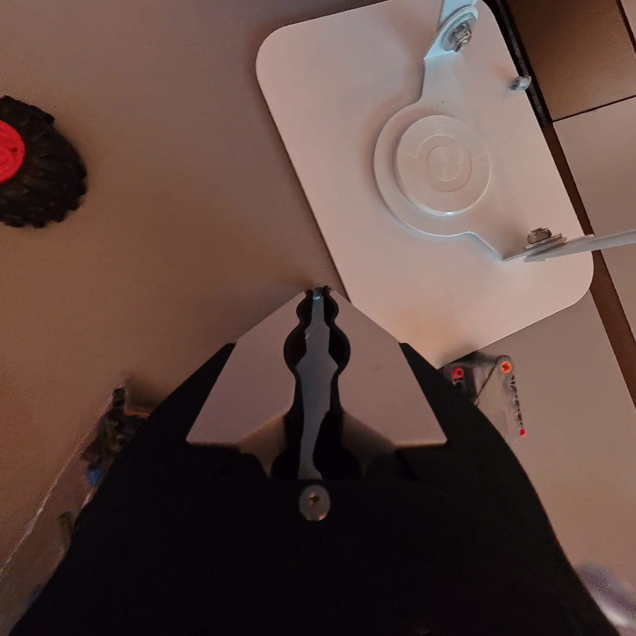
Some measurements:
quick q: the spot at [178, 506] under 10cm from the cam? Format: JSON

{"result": true}

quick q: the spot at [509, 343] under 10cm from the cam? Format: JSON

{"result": false}

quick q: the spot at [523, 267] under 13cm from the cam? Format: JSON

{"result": false}

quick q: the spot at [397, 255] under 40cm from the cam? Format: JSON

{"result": true}

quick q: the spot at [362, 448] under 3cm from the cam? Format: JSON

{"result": false}

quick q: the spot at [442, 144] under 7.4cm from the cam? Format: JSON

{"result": false}

